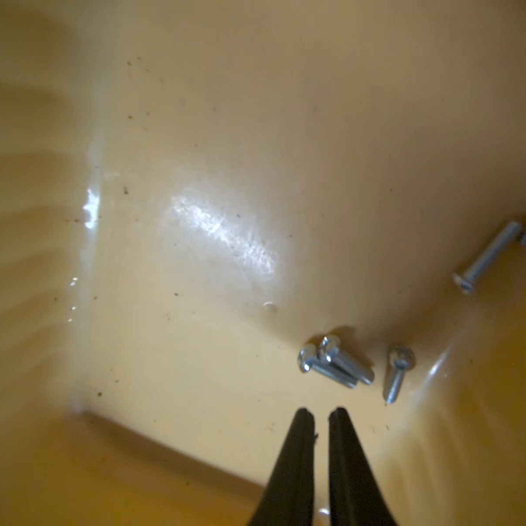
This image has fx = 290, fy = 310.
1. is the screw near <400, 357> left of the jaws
no
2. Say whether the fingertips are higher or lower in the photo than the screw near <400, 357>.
lower
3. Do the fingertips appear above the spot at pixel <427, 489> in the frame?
yes
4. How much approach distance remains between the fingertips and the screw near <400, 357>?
0.020 metres
